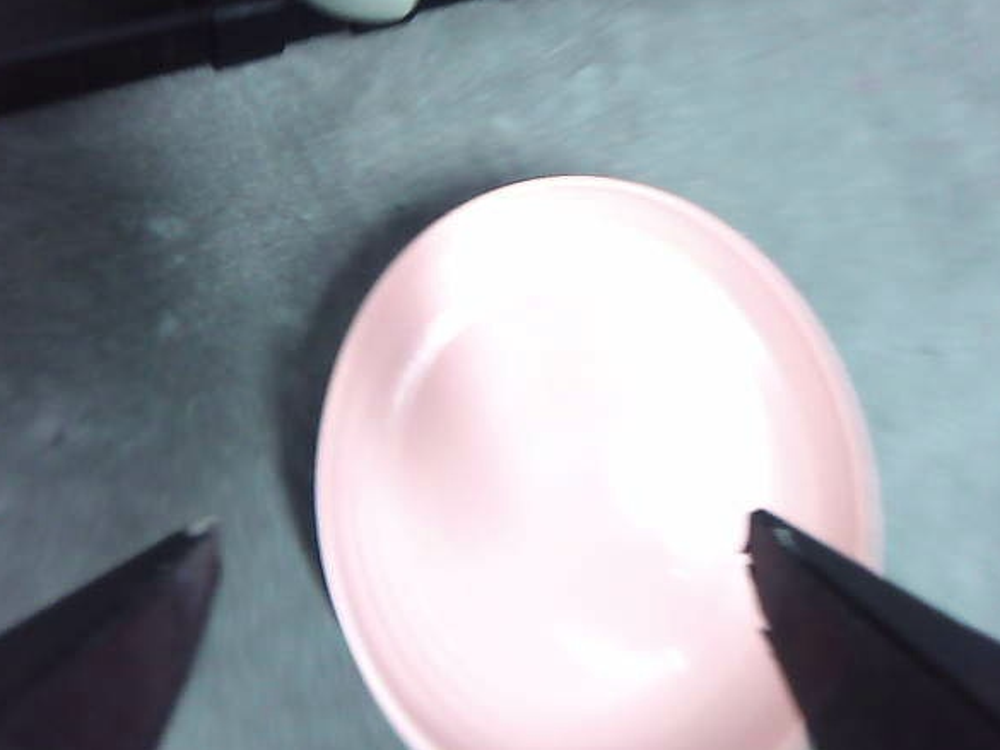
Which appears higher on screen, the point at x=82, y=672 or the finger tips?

The finger tips

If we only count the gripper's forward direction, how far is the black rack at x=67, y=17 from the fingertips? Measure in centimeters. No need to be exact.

About 15 centimeters

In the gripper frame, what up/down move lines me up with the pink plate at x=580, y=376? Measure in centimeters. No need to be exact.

Down 3 centimeters

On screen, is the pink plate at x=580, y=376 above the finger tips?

Yes

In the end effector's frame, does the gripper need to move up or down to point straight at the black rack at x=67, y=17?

Up

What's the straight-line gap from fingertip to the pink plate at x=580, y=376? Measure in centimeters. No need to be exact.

About 15 centimeters

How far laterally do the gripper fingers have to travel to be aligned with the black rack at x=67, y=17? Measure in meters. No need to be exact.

Left 0.12 meters

